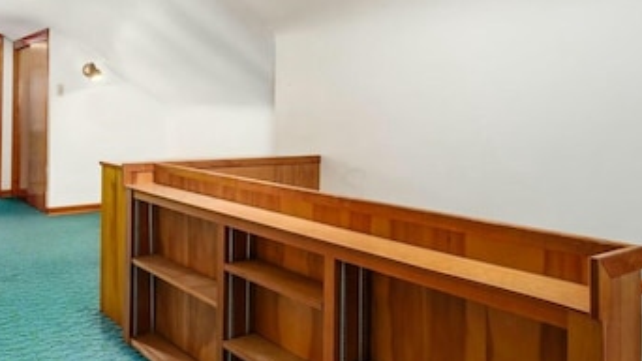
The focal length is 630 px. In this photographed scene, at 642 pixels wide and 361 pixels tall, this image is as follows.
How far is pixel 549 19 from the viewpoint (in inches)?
116

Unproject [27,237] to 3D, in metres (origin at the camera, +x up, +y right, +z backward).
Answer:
(-0.52, -2.67, -5.49)

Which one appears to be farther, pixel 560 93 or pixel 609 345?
pixel 560 93

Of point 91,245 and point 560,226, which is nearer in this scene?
point 560,226

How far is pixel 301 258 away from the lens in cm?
230

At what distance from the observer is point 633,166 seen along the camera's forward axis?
2668 millimetres

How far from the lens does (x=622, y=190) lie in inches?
107

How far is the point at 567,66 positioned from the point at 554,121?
239 millimetres

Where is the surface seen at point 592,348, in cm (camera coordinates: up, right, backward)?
(-34, 54, -134)

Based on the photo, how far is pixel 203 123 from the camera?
22.2 feet

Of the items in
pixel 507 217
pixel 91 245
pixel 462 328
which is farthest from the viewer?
pixel 91 245

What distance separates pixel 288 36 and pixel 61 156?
3599 millimetres

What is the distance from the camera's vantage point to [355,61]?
156 inches

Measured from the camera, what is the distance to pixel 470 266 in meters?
1.67

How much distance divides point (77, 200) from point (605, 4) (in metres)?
5.82

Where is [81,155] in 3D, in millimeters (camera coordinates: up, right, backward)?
(289, -2728, -6946)

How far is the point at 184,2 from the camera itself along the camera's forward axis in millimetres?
4626

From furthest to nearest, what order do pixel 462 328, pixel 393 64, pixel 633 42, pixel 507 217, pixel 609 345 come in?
1. pixel 393 64
2. pixel 507 217
3. pixel 633 42
4. pixel 462 328
5. pixel 609 345

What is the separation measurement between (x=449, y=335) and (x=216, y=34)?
372 centimetres

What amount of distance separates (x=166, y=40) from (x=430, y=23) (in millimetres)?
2852

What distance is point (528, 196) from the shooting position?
3.07 meters

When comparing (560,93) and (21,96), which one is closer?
(560,93)

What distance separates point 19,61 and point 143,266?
571cm
